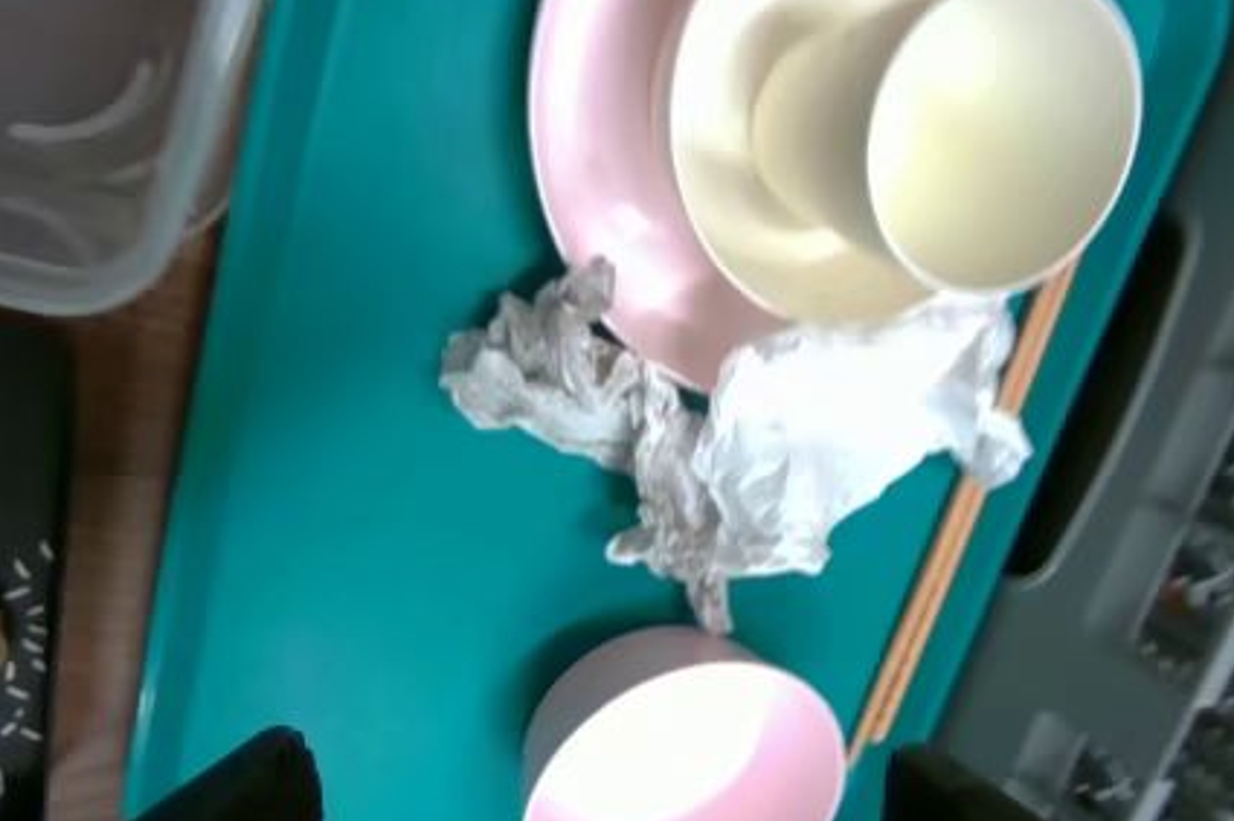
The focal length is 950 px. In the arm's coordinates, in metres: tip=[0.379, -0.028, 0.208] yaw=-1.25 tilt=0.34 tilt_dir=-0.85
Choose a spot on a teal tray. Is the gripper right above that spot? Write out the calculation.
Teal tray: pixel (390, 584)
Spot straight below the gripper: (383, 339)
Error right in the image ≈ -0.002 m
Error up in the image ≈ -0.083 m
Image right, in the arm's axes = (cos(yaw), sin(yaw)) = (cos(-1.25), sin(-1.25)) = (0.315, -0.949)
Image up, in the arm's axes = (-sin(yaw), cos(yaw)) = (0.949, 0.315)
Move = error right × image right + error up × image up = -0.002 × (0.315, -0.949) + (-0.083) × (0.949, 0.315) = (-0.079, -0.024) m
Goal = tip + move = (0.379, -0.028) + (-0.079, -0.024) = (0.300, -0.052) m
Length of the move = √((-0.079)² + (-0.024)²) = 0.083 m
Lined up (within 0.02 m)? 0.083 ≥ 0.02, so no
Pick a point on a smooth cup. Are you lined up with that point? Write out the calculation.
Smooth cup: pixel (945, 131)
Spot straight below the gripper: (383, 339)
Error right in the image ≈ 0.127 m
Error up in the image ≈ 0.062 m
Image right, in the arm's axes = (cos(yaw), sin(yaw)) = (cos(-1.25), sin(-1.25)) = (0.315, -0.949)
Image up, in the arm's axes = (-sin(yaw), cos(yaw)) = (0.949, 0.315)
Move = error right × image right + error up × image up = 0.127 × (0.315, -0.949) + 0.062 × (0.949, 0.315) = (0.099, -0.101) m
Goal = tip + move = (0.379, -0.028) + (0.099, -0.101) = (0.478, -0.129) m
Length of the move = √(0.099² + (-0.101)²) = 0.141 m
Lined up (within 0.02 m)? 0.141 ≥ 0.02, so no
